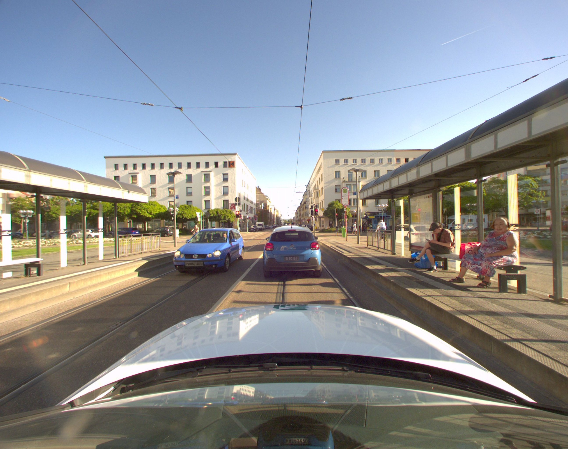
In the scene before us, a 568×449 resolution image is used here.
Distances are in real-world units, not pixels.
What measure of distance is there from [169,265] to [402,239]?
29.6 feet

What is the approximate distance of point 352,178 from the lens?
159ft

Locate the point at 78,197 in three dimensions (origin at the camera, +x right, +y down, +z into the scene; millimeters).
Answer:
(-7052, -862, 7170)

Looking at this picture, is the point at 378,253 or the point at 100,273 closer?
the point at 100,273

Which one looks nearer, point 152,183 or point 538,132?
point 538,132

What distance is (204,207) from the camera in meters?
48.5

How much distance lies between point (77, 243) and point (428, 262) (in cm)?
2769

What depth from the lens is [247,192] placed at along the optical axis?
198 feet

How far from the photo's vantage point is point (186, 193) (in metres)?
48.8

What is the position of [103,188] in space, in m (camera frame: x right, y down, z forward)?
(-5.74, -1.06, 6.63)

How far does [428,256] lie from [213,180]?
49078mm

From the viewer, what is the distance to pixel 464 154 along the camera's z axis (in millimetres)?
3410

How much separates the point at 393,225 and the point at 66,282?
33.1ft

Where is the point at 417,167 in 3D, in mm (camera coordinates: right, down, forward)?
(2860, -1207, 4680)

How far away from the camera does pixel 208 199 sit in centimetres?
4843

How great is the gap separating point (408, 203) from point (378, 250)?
10.1 ft

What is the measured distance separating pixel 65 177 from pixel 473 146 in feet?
29.0

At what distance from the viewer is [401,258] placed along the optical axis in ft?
23.7

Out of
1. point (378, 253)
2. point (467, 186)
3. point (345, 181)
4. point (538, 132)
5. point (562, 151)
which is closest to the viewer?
point (538, 132)

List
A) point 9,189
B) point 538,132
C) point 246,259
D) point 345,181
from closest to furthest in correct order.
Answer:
point 538,132
point 9,189
point 246,259
point 345,181

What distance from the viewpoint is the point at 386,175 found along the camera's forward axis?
21.6 feet

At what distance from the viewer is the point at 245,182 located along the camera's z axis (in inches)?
2297

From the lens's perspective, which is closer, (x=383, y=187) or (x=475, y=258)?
(x=475, y=258)
